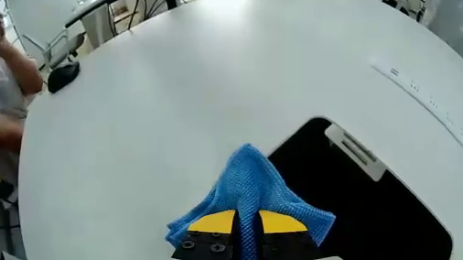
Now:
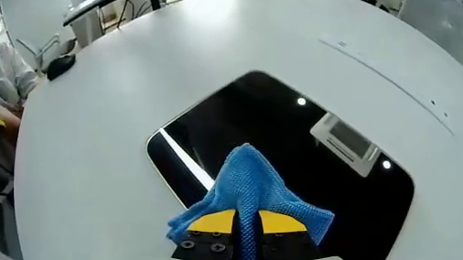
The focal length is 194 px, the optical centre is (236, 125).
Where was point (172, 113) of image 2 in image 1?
[207, 173]
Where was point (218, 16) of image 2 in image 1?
[248, 20]
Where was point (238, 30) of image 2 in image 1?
[276, 43]
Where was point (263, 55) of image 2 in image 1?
[313, 84]
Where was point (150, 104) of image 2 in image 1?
[175, 154]
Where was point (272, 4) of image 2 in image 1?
[306, 8]
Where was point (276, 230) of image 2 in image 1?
on the gripper
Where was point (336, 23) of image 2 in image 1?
[377, 37]
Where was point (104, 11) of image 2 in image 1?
[114, 6]
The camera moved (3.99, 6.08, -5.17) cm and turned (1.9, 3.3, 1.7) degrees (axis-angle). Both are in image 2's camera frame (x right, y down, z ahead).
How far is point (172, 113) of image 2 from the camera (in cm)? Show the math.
In image 1: (207, 173)
Lens distortion: small
Corrected for the turn = (207, 173) rotated by (-1.9, -3.3, -1.7) degrees = (197, 181)
Parallax in y = 181 - 113 = 68 px
Pixels from centre = 181 - 125 = 56 px
Depth = (focal length × move down - pixels from centre × move ahead) / parallax = (194 × 6.08 - 56 × (-5.17)) / 68 = (1179.52 - (-289.52)) / 68 = 1469.04 / 68 = 21.6 cm
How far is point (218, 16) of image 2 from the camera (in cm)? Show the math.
In image 1: (248, 20)
Lens distortion: too large to triangulate
Estimated depth ≈ 40.0 cm
